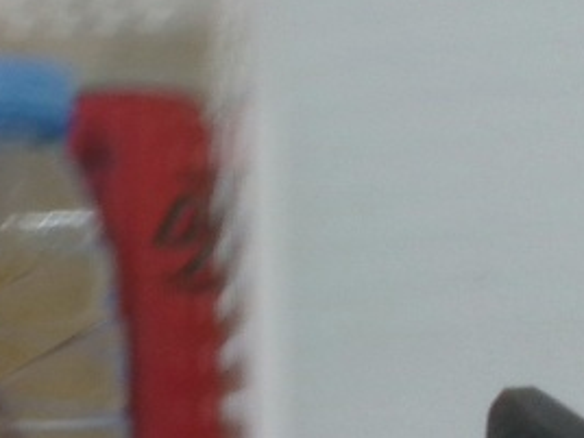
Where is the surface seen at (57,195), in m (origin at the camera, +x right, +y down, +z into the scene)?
(-0.058, -0.006, 0.241)

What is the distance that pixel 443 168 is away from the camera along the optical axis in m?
0.347

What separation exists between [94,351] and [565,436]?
0.496ft

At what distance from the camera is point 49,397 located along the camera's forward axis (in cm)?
22.9

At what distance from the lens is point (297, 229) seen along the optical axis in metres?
0.341

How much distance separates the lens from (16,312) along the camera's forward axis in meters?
0.230

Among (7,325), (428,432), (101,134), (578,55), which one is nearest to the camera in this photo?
(7,325)

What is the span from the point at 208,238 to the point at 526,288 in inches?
4.39

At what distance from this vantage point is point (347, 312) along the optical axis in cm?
33.6

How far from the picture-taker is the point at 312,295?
0.336 m

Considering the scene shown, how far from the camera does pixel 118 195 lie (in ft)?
0.946

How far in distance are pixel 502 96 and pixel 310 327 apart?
0.105m

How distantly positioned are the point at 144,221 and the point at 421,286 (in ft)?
0.334

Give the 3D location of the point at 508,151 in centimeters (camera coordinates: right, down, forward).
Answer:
(7.3, -2.3, 34.9)

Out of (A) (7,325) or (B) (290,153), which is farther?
(B) (290,153)

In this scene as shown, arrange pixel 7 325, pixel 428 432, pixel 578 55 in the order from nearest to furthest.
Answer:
pixel 7 325 < pixel 428 432 < pixel 578 55

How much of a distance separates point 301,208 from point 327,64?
0.053m

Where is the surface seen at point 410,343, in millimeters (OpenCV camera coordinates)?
(39, 41, 334)

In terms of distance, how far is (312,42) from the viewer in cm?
35.5

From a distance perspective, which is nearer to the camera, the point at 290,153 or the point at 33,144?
the point at 33,144

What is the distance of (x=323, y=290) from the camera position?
1.104ft

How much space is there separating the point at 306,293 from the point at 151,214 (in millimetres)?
70

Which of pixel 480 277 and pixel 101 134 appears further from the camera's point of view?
pixel 480 277
